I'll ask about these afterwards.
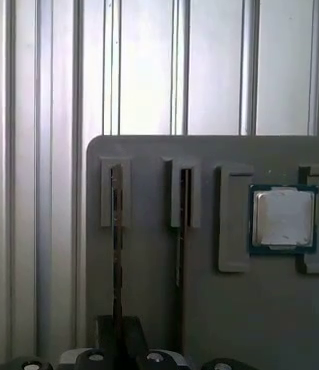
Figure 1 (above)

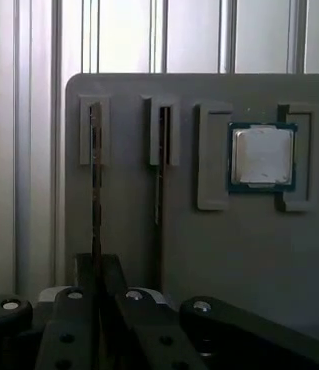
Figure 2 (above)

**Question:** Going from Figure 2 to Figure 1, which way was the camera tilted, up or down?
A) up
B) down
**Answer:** A) up

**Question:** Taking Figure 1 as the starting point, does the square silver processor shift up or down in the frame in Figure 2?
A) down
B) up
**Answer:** B) up

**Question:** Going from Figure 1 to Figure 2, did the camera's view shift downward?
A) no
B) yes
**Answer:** B) yes

